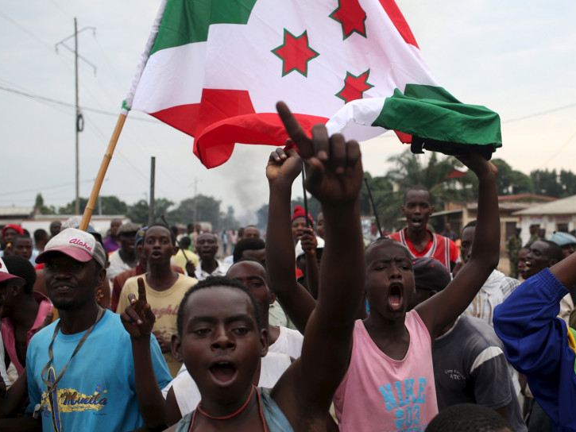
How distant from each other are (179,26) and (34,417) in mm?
2749

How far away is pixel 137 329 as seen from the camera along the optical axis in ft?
7.72

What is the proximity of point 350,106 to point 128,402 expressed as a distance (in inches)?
70.3

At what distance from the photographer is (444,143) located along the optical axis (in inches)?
107

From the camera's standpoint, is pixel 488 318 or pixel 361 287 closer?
pixel 361 287

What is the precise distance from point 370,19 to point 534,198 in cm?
4565

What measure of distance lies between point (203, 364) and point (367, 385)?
89 cm

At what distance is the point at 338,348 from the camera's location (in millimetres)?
1667

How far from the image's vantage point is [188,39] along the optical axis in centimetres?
402

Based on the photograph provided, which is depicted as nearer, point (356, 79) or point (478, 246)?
point (478, 246)

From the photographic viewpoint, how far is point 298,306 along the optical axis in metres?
2.25

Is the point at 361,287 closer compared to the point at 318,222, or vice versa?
the point at 361,287

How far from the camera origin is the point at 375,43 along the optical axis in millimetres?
3638

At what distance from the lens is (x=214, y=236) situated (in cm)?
708

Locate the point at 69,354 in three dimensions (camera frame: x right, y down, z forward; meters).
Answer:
(-1.06, 0.67, 2.64)

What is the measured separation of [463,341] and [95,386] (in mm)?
1888

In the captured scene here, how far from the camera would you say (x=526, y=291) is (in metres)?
2.31

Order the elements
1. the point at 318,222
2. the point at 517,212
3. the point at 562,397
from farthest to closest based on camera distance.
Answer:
the point at 517,212 > the point at 318,222 > the point at 562,397

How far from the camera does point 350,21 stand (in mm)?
3705

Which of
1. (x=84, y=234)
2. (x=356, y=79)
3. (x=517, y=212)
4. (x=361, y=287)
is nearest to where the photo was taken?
(x=361, y=287)

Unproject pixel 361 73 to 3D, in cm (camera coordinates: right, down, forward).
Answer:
(49, -96, 369)

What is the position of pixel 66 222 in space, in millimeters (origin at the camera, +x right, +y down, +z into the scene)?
(-2367, 72, 5826)

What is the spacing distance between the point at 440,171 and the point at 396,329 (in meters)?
29.0
